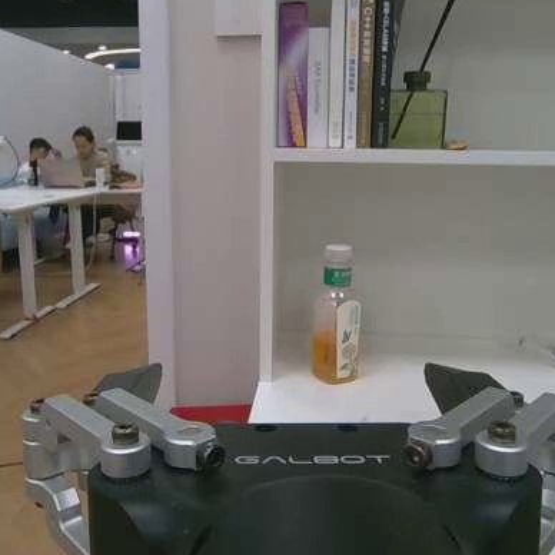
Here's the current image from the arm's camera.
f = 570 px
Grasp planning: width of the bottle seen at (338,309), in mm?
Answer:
It measures about 69 millimeters.
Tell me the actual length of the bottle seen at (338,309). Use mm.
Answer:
Roughly 206 millimeters at its longest.
